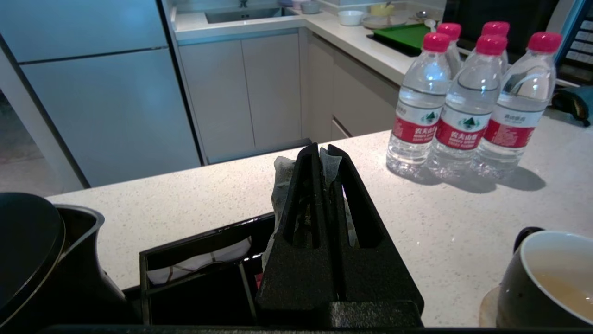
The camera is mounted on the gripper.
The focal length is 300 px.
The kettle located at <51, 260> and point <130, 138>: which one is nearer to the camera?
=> The kettle located at <51, 260>
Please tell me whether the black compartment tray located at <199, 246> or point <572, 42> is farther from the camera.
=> Point <572, 42>
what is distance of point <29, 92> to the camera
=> 1.234 m
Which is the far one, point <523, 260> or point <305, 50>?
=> Point <305, 50>
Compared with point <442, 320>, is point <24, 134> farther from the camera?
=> Yes
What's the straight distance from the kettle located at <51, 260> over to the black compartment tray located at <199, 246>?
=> 0.131 m
